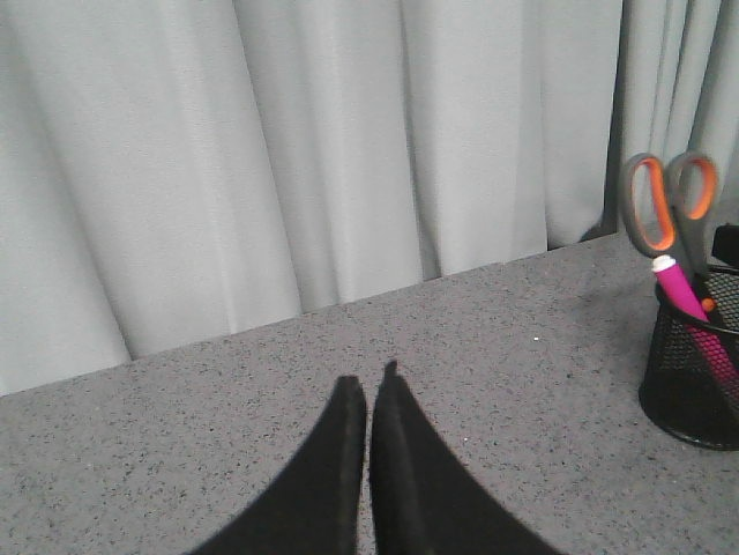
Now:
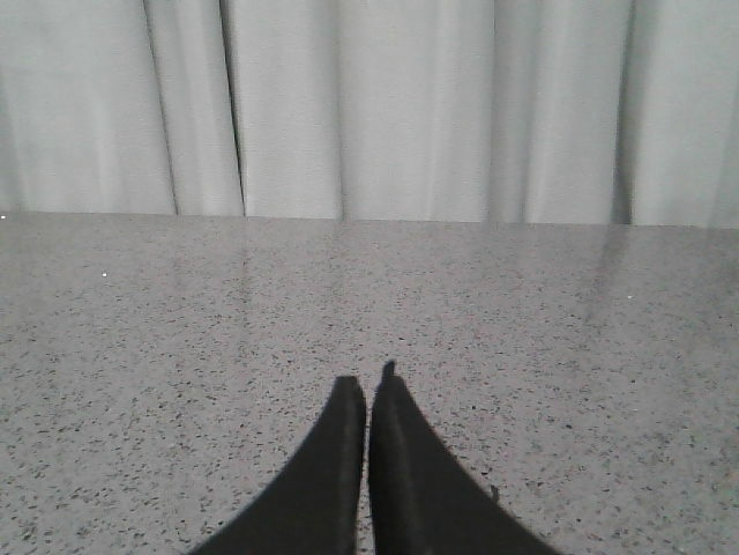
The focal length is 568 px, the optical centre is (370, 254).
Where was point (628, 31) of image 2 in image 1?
[407, 86]
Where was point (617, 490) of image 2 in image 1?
out of view
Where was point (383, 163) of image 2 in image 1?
[163, 281]
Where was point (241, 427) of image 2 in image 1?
out of view
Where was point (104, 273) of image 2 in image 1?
out of view
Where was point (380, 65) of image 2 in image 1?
[124, 175]
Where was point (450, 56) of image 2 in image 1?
[214, 163]
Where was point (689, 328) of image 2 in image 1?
[532, 489]
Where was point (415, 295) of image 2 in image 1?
hidden
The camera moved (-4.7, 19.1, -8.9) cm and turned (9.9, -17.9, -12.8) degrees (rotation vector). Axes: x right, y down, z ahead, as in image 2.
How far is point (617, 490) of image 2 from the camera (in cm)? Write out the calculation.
In image 1: out of view, so can't triangulate
Depth ≈ 24.0 cm
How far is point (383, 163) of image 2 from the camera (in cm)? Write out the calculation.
In image 1: (163, 281)
Lens distortion: small
With the camera's turn undone = (163, 281) rotated by (-9.9, 17.9, 12.8) degrees = (335, 351)
Disparity in y = 351 − 163 = 188 px
Pixels from centre = 351 − 254 = 97 px
Depth = (focal length × move down − pixels from centre × move ahead) / disparity = (568 × 19.1 − 97 × (-8.9)) / 188 = (10848.8 − (-863.3)) / 188 = 11712.1 / 188 = 62.3 cm
